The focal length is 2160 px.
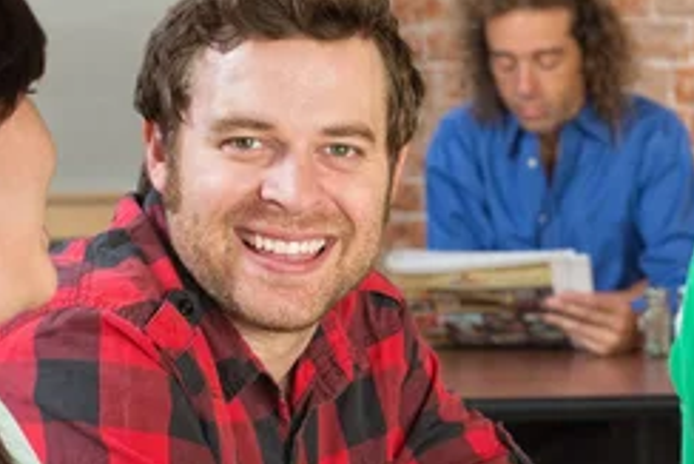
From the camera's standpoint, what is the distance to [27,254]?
1284 mm

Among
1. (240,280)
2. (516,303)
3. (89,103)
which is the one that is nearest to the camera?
(240,280)

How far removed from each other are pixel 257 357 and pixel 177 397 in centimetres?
13

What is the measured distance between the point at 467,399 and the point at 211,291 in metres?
1.47

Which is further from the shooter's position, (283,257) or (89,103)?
(89,103)

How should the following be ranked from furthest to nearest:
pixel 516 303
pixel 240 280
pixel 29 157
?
pixel 516 303
pixel 240 280
pixel 29 157

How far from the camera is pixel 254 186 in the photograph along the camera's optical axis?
6.59 feet

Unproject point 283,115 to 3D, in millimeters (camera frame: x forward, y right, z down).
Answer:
(2002, -58, -107)

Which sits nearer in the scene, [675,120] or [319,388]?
[319,388]

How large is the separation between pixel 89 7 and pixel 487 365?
2.71m

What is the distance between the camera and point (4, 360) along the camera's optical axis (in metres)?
1.88

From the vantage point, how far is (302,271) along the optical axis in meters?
1.98

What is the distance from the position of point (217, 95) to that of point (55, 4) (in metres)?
4.25

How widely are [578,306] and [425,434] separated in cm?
170

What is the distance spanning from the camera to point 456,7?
5.48 metres

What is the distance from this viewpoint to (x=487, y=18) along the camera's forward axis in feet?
16.0

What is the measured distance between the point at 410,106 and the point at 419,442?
0.35 meters

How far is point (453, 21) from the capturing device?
18.2 feet

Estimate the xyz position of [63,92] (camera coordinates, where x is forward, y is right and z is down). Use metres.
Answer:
(6.16, -0.79, -0.39)

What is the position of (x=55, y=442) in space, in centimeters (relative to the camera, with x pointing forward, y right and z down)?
(184, -25, 18)

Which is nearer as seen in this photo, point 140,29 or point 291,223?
point 291,223

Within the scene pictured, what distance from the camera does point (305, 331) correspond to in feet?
6.64

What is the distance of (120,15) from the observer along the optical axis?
6.17m
